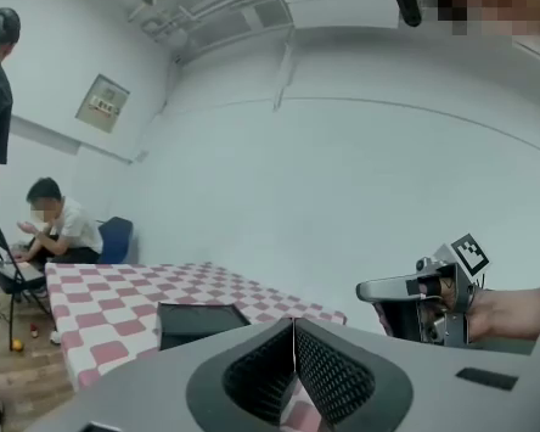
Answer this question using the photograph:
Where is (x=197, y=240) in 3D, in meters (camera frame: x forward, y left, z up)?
(1.427, 0.580, -0.190)

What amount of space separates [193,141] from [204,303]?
153.5 centimetres

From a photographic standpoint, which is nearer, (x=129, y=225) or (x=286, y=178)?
(x=286, y=178)

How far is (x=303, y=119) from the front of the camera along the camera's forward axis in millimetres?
1207

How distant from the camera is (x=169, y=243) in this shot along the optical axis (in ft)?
5.20

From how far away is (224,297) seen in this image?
2.592 feet

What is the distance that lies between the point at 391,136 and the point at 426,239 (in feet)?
2.10

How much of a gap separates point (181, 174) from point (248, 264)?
1.10m

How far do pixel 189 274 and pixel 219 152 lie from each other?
3.272 ft

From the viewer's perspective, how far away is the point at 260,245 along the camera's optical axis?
1172 mm

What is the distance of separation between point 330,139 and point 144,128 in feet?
7.65

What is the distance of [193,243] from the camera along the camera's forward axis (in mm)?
1440

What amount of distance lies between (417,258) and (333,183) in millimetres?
630

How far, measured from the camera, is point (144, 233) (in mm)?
1800

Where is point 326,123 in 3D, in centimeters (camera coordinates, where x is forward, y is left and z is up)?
(112.7, -36.7, 62.8)

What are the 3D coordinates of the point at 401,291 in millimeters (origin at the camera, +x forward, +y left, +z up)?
(173, -154, -89)

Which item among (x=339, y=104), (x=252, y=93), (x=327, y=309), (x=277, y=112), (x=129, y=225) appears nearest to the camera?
(x=327, y=309)

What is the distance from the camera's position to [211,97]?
1727mm

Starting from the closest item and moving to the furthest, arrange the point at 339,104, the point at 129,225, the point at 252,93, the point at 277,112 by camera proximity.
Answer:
the point at 339,104 < the point at 277,112 < the point at 252,93 < the point at 129,225

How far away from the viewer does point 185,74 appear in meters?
2.15

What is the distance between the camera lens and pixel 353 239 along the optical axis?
3.044ft

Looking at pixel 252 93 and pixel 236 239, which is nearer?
pixel 236 239
